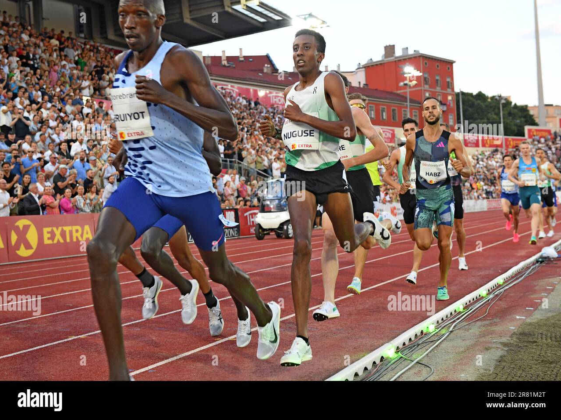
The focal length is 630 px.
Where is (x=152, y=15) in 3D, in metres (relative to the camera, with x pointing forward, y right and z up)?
(3.78, -0.77, 1.18)

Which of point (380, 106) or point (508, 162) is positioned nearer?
point (508, 162)

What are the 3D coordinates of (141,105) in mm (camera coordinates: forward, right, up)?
(3759, -833, 628)

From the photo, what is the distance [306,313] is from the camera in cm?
463

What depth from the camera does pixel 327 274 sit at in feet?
20.1

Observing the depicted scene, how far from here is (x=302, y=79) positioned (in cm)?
527

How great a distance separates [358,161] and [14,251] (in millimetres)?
10503

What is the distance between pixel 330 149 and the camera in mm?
5171

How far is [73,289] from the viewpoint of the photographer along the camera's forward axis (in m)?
9.45

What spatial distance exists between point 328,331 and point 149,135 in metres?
2.76

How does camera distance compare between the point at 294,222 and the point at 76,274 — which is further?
the point at 76,274

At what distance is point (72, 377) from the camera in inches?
174

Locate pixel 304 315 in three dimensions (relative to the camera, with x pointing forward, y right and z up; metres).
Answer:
(4.60, 0.18, -0.78)

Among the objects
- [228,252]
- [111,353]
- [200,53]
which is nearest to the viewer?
[111,353]

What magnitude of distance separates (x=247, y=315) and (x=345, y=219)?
114 cm

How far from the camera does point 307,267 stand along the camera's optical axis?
477 centimetres

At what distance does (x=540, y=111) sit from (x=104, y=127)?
50973mm

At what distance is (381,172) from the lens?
29538 millimetres

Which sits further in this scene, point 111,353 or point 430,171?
point 430,171

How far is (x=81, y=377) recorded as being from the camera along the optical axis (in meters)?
4.39

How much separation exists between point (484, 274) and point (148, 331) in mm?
5508

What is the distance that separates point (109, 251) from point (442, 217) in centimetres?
497

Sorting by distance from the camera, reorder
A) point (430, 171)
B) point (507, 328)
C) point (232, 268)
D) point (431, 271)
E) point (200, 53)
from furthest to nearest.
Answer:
point (200, 53)
point (431, 271)
point (430, 171)
point (507, 328)
point (232, 268)
